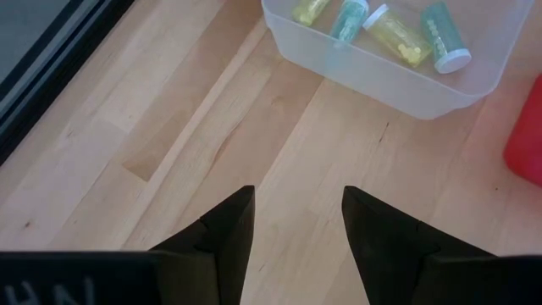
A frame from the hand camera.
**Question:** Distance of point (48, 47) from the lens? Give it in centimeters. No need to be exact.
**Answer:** Roughly 28cm.

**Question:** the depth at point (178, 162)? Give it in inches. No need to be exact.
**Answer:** I'd say 10in.

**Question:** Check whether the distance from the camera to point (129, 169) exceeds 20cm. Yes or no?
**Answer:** yes

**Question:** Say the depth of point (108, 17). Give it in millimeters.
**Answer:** Roughly 299mm from the viewpoint.

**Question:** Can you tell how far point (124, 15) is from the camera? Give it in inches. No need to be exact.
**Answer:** Looks like 12in.

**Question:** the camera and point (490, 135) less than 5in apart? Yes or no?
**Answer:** no

